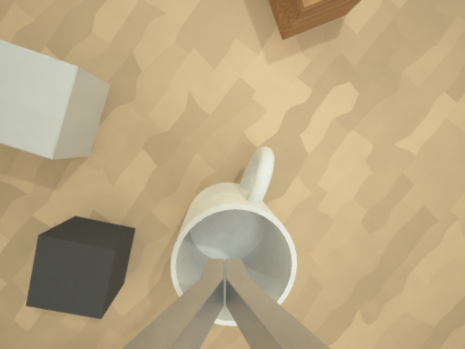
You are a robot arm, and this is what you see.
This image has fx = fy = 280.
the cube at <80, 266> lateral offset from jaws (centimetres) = 10.2 left
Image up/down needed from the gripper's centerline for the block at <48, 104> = up
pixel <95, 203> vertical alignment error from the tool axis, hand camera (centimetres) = 0.1 up
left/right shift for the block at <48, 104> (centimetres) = 11.2 left
